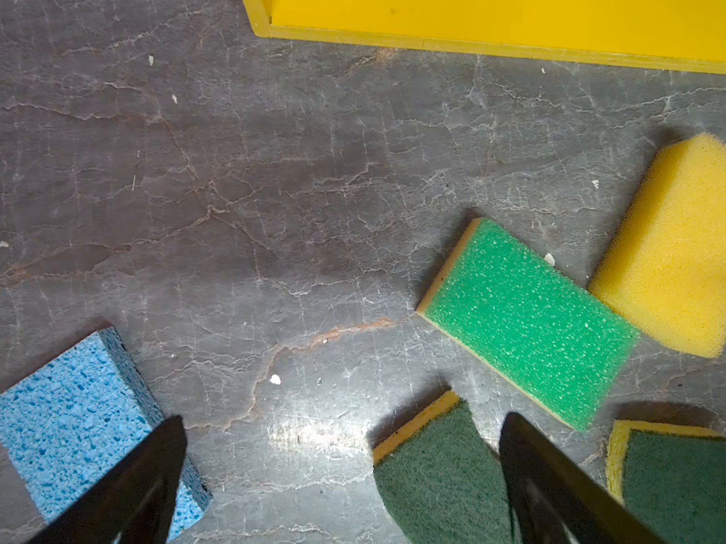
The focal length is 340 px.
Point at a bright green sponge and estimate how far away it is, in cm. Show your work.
Location: (501, 300)
Edges: (447, 261), (611, 383)
Apparent size = sqrt((611 - 447)**2 + (383 - 261)**2) = 204 px
True size ~ 11.7 cm
Distance = focal length * true size / apparent size = 340 * 11.7 / 204 = 19.5 cm
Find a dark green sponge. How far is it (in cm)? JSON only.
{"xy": [682, 472], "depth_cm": 19.4}
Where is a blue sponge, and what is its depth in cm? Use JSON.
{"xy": [70, 420], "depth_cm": 19.4}
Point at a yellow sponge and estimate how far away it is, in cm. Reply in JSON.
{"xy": [705, 219], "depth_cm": 20.1}
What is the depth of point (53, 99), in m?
0.219
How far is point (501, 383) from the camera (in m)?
0.217
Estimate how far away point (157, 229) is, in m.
0.216
